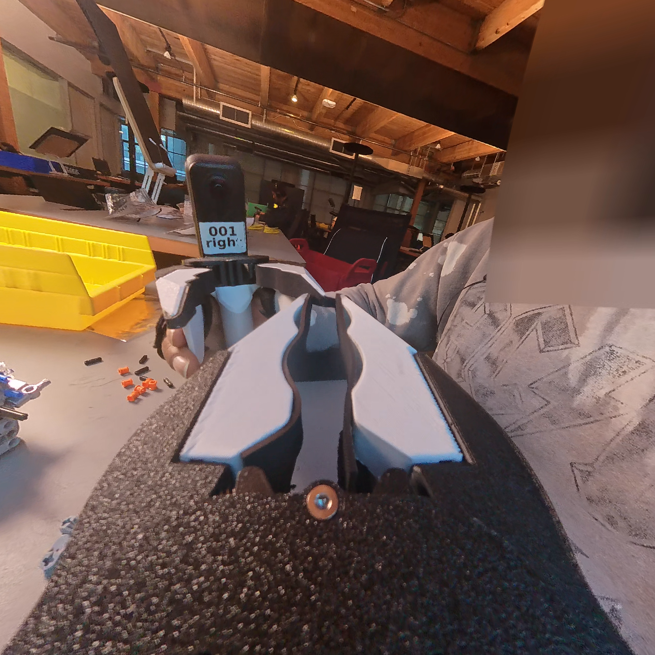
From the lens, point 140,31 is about 192 in away.
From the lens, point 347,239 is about 58 in away.
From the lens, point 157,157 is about 36 in away.
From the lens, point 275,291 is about 8 in away.
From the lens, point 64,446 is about 8 in away.
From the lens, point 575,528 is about 6 in away.
